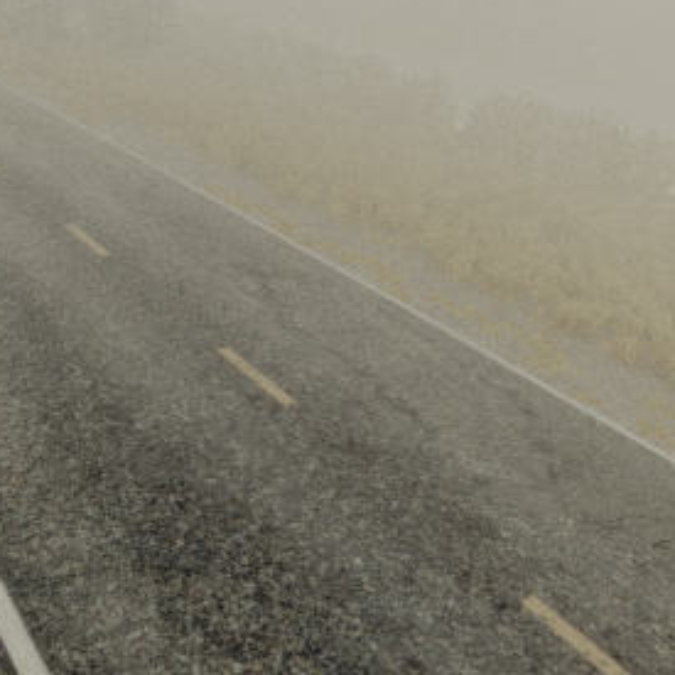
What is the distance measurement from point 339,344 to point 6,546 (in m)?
5.30

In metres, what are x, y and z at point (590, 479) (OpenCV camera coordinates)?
(2.70, 1.54, 8.40)

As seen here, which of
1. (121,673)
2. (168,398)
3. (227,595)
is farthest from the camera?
(168,398)

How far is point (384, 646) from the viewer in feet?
18.9

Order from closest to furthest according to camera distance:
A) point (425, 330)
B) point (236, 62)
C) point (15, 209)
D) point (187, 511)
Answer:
1. point (187, 511)
2. point (425, 330)
3. point (15, 209)
4. point (236, 62)

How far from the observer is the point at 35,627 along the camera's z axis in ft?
18.3

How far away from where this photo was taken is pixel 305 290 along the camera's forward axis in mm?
12223

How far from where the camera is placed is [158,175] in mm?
17333

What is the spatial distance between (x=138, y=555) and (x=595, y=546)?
4153 mm

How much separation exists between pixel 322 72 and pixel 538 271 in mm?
20997

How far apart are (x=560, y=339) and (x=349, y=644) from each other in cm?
794

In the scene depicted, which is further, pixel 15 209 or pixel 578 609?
pixel 15 209

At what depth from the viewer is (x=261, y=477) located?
749cm

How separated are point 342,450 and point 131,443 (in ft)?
7.03

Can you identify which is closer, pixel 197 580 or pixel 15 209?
pixel 197 580

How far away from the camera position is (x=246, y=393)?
8909mm

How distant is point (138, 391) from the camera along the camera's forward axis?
28.3 feet

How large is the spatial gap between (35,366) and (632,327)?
9.50 metres

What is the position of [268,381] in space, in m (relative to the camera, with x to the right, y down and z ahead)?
(-0.82, 0.54, 9.24)

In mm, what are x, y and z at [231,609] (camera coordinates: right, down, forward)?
(-820, 2107, 5920)

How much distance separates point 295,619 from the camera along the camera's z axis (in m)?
5.90

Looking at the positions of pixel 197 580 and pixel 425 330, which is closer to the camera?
pixel 197 580
